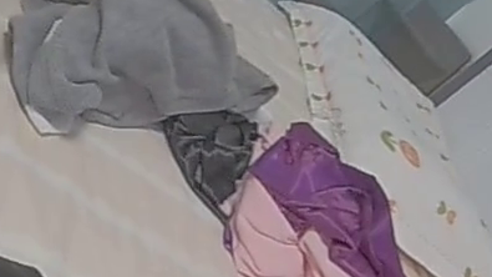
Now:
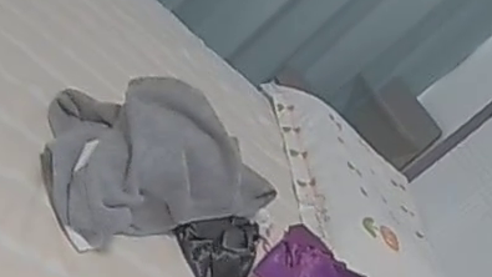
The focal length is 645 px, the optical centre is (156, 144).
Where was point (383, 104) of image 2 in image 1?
[409, 27]
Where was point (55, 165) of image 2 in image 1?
[16, 40]
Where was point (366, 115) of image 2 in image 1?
[392, 38]
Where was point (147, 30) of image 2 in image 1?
out of view
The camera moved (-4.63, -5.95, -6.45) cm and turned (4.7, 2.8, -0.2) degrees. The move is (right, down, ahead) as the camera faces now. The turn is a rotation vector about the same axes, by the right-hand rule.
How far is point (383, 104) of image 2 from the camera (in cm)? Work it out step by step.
Match in image 1: (409, 27)
Lens distortion: too large to triangulate
Depth ≈ 178.7 cm
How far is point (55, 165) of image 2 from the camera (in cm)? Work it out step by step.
Match in image 1: (16, 40)
Lens distortion: small
Corrected for the turn = (16, 40) rotated by (-4.7, -2.8, 0.2) degrees = (-16, 92)
Shift in y = 92 - 165 = -73 px
Pixels from centre = 92 - 144 = -52 px
Depth = (focal length · move down - pixels from centre · move ahead) / shift = (645 · (-5.95) - (-52) · (-6.45)) / (-73) = (-3837.75 - 335.4) / (-73) = -4173.15 / (-73) = 57.2 cm
